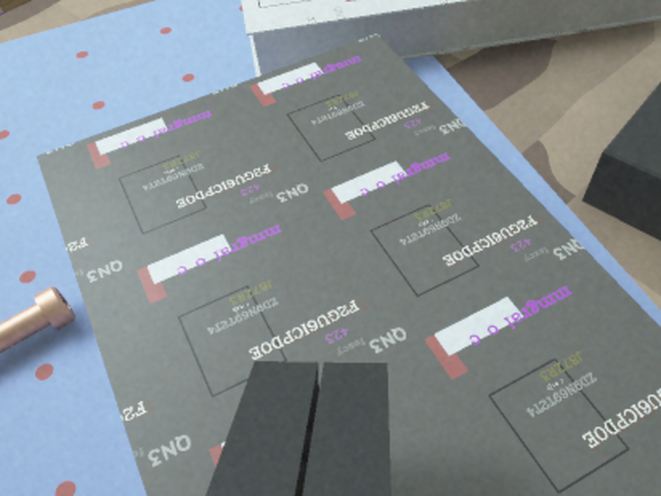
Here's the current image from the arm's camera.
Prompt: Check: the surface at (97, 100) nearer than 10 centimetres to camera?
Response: No.

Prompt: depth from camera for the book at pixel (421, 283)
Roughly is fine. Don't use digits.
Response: Fifteen centimetres.

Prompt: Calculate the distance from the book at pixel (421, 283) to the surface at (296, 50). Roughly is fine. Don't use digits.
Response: Thirteen centimetres.

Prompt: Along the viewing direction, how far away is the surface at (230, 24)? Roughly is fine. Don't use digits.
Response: Twenty-eight centimetres.

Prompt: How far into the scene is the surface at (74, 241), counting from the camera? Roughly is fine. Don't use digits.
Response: Seventeen centimetres.

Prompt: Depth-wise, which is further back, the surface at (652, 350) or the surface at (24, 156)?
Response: The surface at (24, 156).

